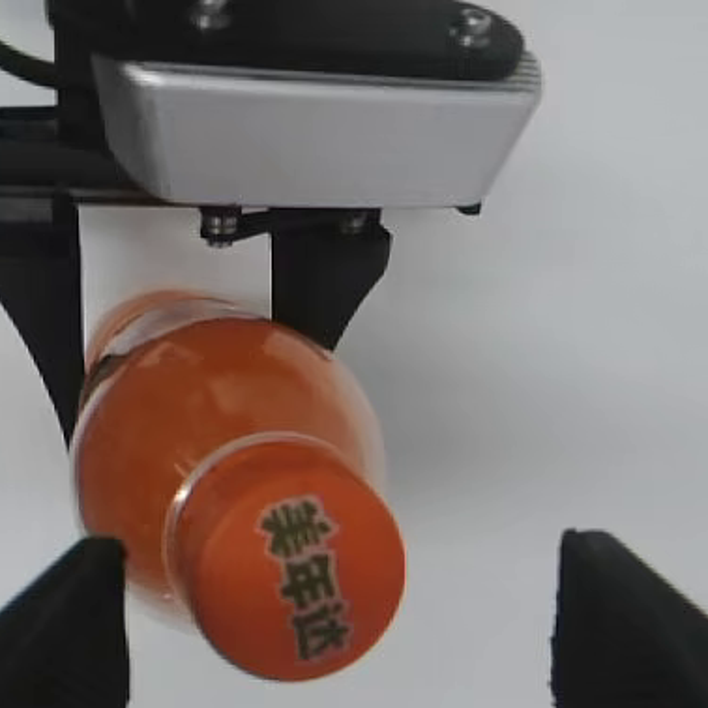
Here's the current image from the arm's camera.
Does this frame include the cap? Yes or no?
yes
